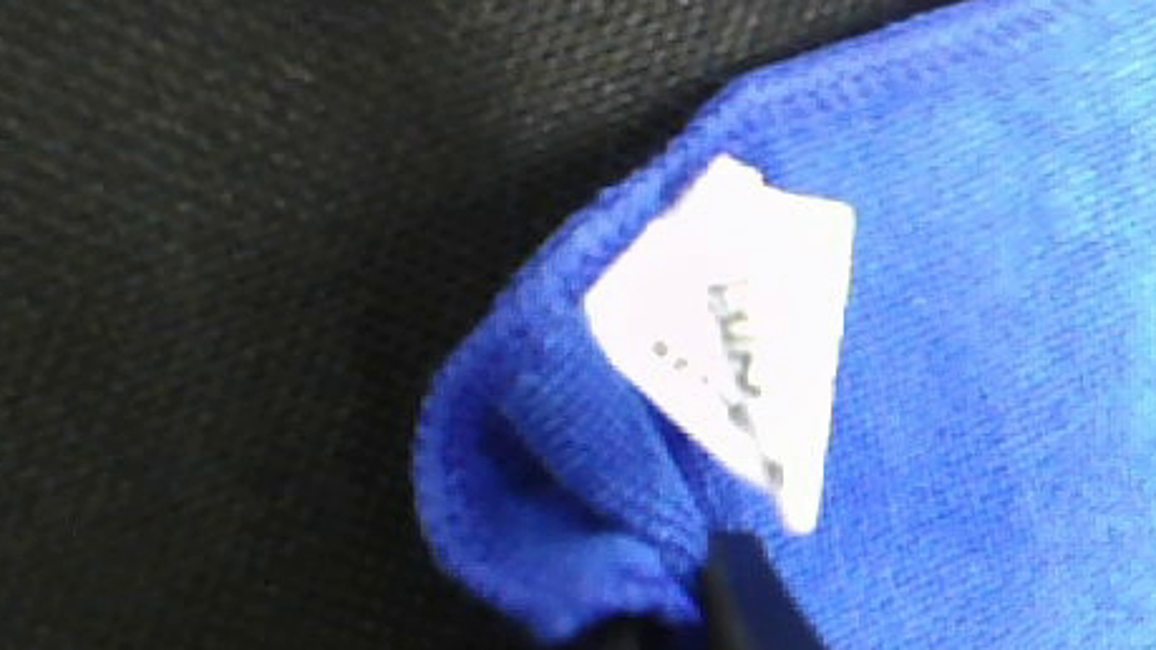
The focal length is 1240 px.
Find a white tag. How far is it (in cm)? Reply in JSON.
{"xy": [721, 311], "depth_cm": 11.3}
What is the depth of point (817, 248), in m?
0.117
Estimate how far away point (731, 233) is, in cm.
11.4
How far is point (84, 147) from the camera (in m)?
0.098
